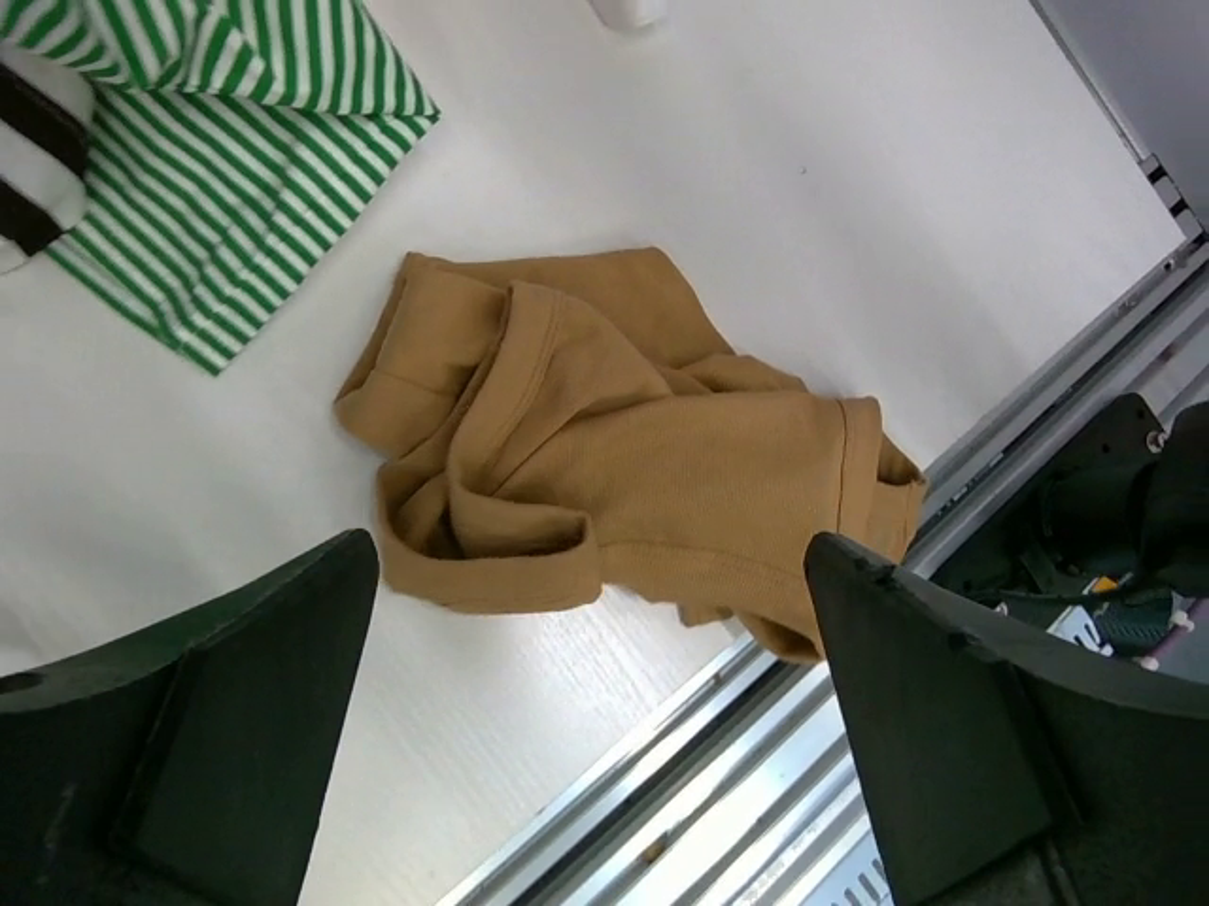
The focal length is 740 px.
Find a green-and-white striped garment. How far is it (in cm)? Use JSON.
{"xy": [254, 121], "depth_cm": 31.7}
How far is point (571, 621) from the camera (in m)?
0.37
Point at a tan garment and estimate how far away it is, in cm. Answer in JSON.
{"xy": [569, 425], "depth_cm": 32.8}
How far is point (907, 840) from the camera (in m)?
0.10
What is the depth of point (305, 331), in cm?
35.3
